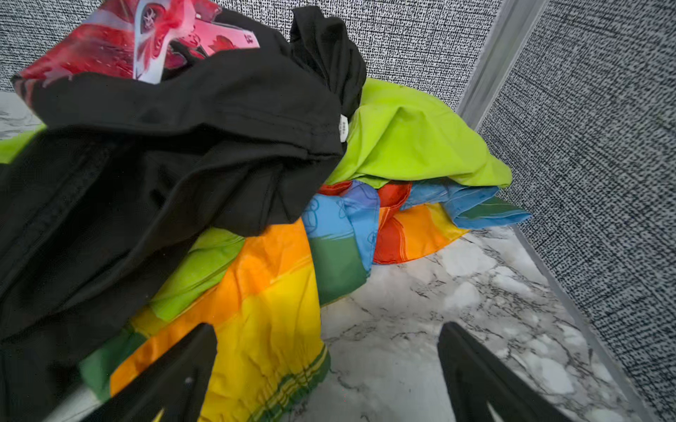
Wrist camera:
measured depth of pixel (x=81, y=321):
12.0 centimetres.
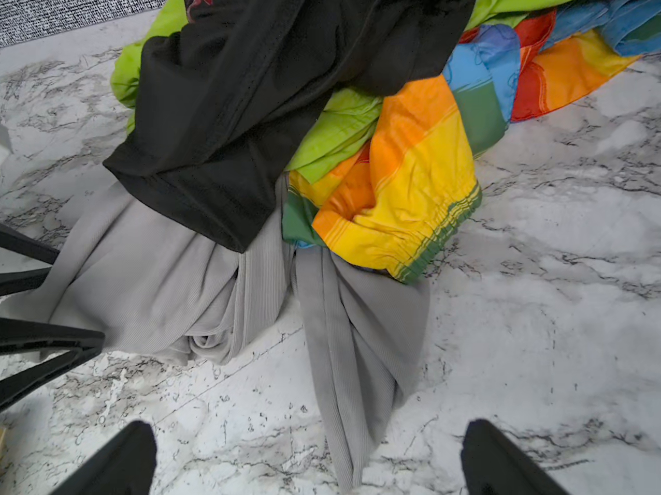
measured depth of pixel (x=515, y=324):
23.5 centimetres.
